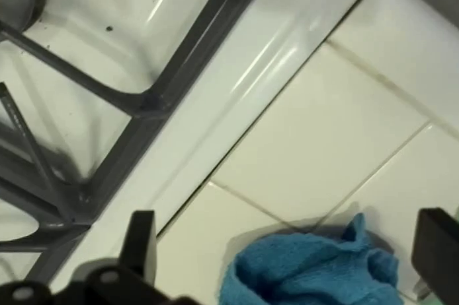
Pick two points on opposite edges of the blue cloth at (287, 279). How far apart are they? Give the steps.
Actual size ≈ 12.1 cm
Edges: (221, 287), (396, 267)
Size in the image = √((396 - 221)² + (287 - 267)²) = 176 px
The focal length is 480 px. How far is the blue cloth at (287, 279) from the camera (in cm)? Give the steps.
Depth = focal length × actual size / size in the image = 480 × 12.1 / 176 = 33.0 cm
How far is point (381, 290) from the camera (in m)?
0.315
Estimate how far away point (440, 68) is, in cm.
26.8
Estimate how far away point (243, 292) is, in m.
0.342
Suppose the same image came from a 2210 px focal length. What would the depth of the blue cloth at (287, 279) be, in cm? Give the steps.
Depth = focal length × actual size / size in the image = 2210 × 12.1 / 176 = 151.9 cm
